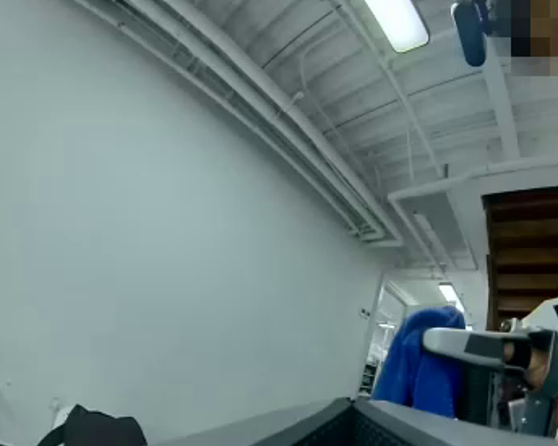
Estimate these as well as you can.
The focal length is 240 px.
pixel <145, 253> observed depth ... 143 centimeters
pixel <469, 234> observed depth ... 187 centimeters
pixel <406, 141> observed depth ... 177 centimeters
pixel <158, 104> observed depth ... 161 centimeters
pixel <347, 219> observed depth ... 232 centimeters
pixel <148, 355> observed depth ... 130 centimeters
